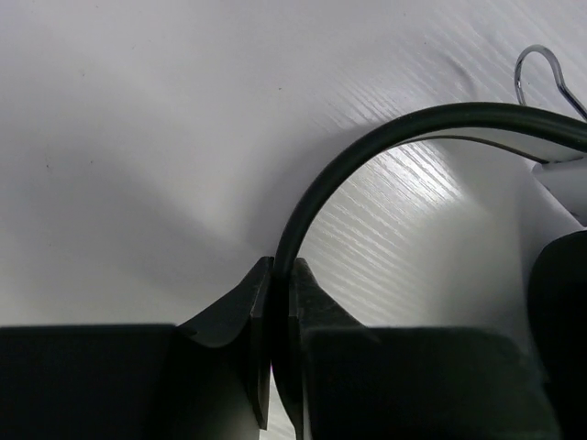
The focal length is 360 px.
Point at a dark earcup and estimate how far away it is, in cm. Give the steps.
Position in the image: (557, 288)
Edges: (557, 239), (557, 412)
Span in pixels = 412 - 239 = 173 px
Real span: about 7.2 cm
Distance = focal length * real span / span in pixels = 360 * 7.2 / 173 = 15.0 cm
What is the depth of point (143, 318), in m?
0.149
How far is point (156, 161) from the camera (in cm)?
13.8
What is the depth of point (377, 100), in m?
0.142
